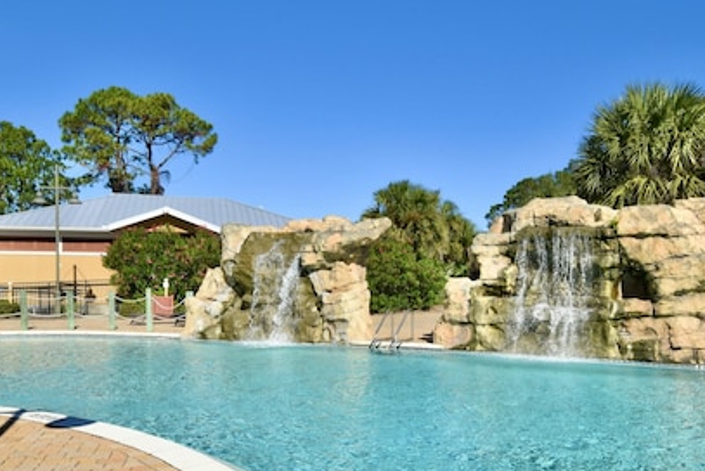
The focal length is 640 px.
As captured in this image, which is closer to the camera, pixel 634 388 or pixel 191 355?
pixel 634 388

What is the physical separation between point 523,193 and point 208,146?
86.6ft

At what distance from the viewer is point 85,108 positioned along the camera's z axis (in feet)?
171

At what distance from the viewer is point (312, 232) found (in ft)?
68.8

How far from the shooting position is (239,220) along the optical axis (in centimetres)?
3904

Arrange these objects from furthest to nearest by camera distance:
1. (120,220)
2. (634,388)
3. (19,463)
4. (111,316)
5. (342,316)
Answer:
(120,220) > (111,316) > (342,316) > (634,388) > (19,463)

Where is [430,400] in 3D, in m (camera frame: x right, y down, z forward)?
(1.29, 2.74, 10.33)

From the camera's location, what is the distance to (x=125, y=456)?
6.18 metres

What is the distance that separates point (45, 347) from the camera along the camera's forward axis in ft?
62.0

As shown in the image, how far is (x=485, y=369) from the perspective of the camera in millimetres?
13826

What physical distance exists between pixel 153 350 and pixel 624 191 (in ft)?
50.9

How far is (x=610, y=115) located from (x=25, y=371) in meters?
19.0

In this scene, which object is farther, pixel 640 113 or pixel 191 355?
pixel 640 113

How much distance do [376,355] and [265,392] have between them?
5.84 m

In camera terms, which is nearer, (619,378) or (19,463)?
(19,463)

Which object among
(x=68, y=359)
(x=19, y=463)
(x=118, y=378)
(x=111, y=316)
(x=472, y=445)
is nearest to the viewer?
(x=19, y=463)

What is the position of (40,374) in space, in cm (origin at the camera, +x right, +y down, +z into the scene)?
(-637, 289, 1353)

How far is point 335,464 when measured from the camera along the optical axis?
22.1 ft

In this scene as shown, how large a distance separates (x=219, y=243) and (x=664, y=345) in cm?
2285

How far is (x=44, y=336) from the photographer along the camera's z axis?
840 inches

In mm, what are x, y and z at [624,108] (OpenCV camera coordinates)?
(9214, -4296, 21310)

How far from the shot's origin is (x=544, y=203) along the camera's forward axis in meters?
17.3

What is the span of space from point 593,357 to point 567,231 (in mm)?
3278
